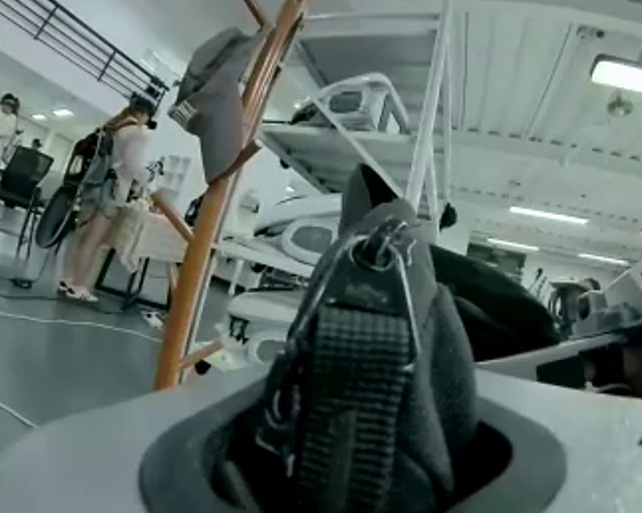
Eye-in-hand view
[INFO] range to the spot at pixel (330, 229): 83.3cm
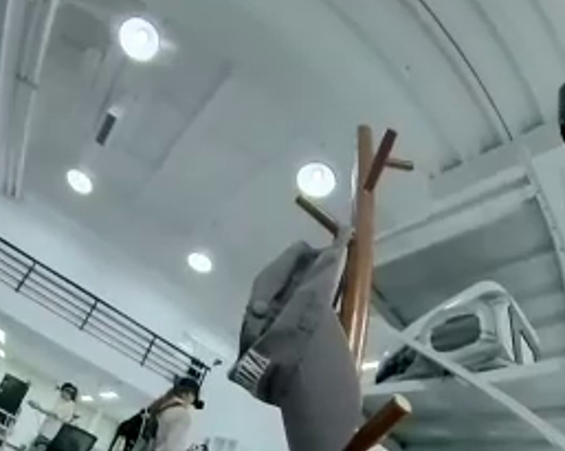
[INFO] range to the spot at pixel (154, 430): 158.0cm
